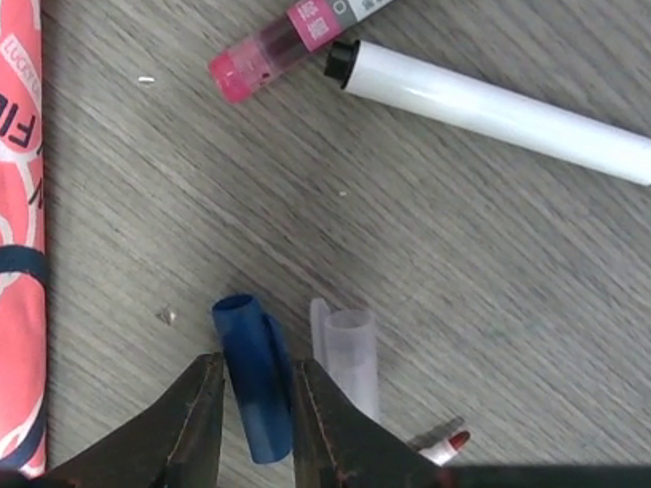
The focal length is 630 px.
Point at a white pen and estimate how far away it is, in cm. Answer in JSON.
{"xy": [370, 70], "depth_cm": 12.0}
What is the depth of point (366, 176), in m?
0.136
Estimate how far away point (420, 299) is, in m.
0.147
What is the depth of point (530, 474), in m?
0.034
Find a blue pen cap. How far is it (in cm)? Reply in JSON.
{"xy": [249, 334], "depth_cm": 14.2}
